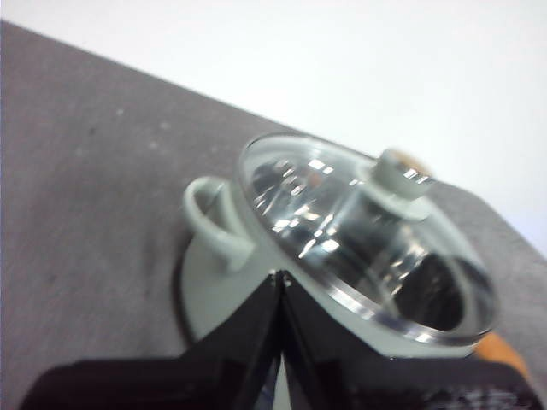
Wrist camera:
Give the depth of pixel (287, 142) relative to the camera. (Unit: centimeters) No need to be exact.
About 37cm from the camera.

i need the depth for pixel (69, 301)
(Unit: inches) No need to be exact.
I'd say 12in.

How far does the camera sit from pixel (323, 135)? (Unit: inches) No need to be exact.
About 36in from the camera.

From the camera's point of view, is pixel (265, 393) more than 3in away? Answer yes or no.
Yes.

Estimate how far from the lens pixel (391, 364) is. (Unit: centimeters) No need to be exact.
The depth is 6cm.

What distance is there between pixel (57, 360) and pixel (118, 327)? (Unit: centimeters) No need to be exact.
Around 5cm, point to point.

